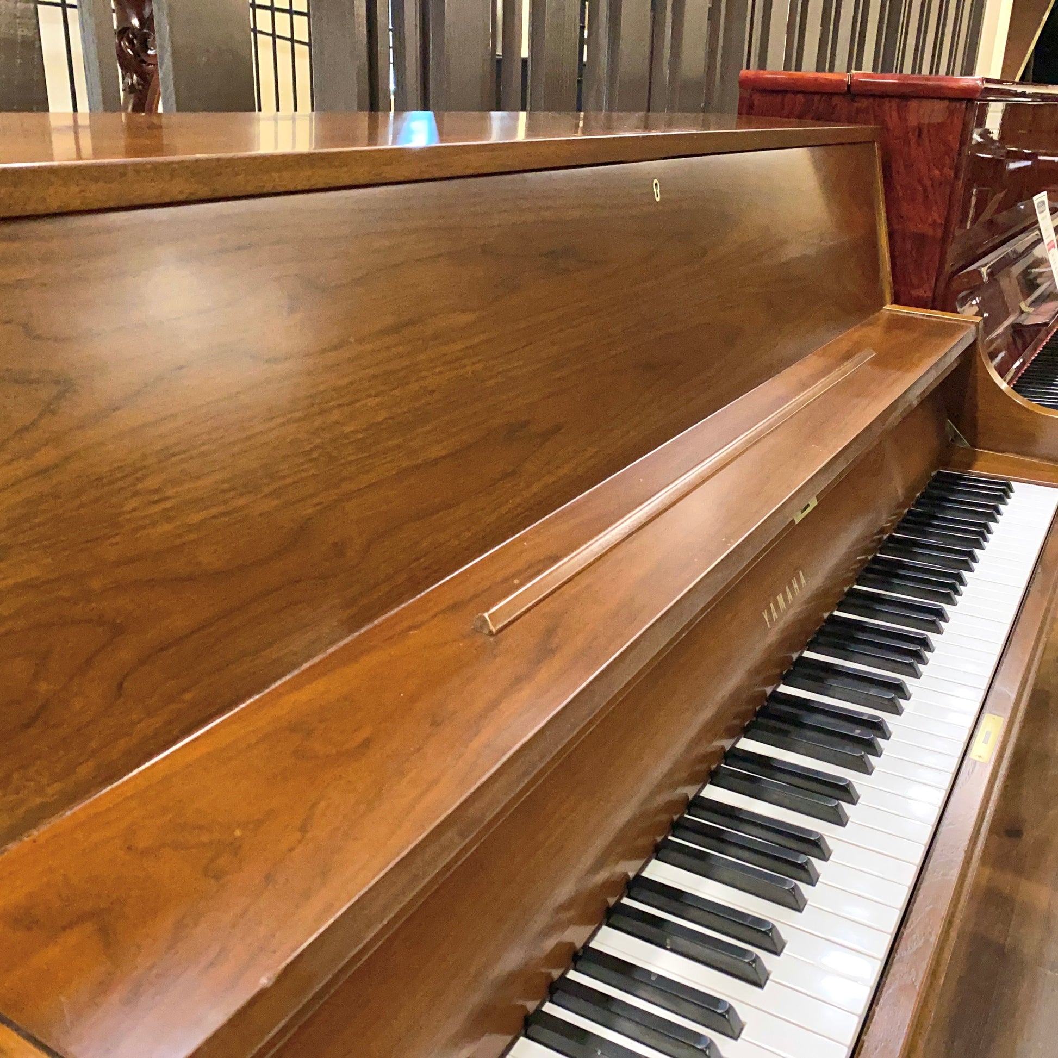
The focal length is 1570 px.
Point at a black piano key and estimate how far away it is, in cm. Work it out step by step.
Pixel: (660, 990)
Opposite edges: (576, 957), (741, 1026)
Span in pixels = sqrt((741 - 576)^2 + (1026 - 957)^2) = 179 px
Real span: about 8.5 cm
Depth = focal length * real span / span in pixels = 1570 * 8.5 / 179 = 74.6 cm
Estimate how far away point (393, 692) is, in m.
0.68
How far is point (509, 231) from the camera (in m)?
0.83
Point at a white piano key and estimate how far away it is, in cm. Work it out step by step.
Pixel: (738, 991)
Opposite edges: (593, 937), (854, 1036)
Span in pixels = sqrt((854 - 593)^2 + (1036 - 937)^2) = 279 px
Real span: about 13.5 cm
Depth = focal length * real span / span in pixels = 1570 * 13.5 / 279 = 76.0 cm
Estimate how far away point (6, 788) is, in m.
0.59
